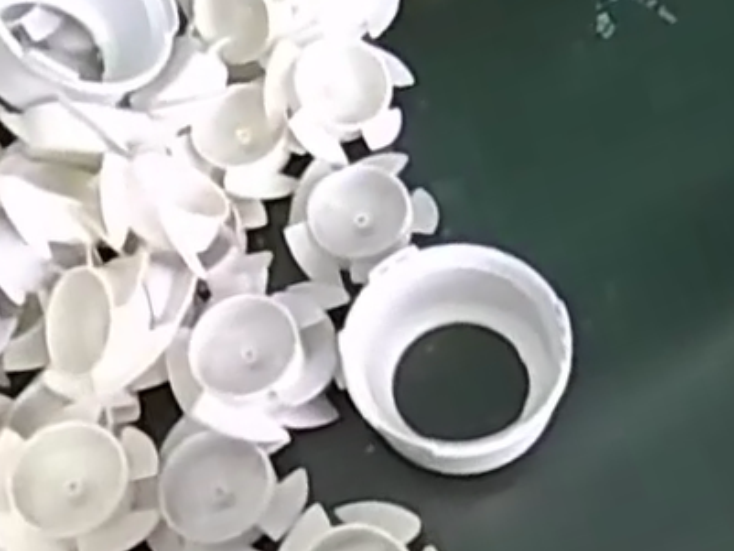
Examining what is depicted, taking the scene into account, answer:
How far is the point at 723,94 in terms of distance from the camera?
329 millimetres

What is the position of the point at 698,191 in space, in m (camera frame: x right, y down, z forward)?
(0.091, -0.023, 0.318)

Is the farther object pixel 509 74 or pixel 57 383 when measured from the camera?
pixel 509 74

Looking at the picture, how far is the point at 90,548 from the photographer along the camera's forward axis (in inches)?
10.61

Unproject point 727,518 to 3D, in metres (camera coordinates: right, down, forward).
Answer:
(0.088, 0.059, 0.287)

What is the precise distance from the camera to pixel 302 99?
0.320 meters

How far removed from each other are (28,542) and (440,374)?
0.111 metres

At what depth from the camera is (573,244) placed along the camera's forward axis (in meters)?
0.318

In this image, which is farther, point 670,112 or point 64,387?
point 670,112

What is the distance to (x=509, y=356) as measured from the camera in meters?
0.305

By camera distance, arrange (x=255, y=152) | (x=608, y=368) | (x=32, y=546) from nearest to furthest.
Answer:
(x=32, y=546) → (x=608, y=368) → (x=255, y=152)

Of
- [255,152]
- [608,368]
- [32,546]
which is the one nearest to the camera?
[32,546]

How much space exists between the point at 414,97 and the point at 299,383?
0.104 metres

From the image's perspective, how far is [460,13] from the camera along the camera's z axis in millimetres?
355

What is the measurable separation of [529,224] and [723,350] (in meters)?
0.061

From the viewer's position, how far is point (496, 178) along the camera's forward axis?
329 mm

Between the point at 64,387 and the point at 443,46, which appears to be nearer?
the point at 64,387

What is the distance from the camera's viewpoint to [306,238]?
31.2 cm

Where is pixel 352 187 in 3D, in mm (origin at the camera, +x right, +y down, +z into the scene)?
(-4, -25, 318)

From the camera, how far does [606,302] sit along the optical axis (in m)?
0.309

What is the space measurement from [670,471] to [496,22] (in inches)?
5.70

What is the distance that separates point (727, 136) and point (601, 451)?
0.098 meters
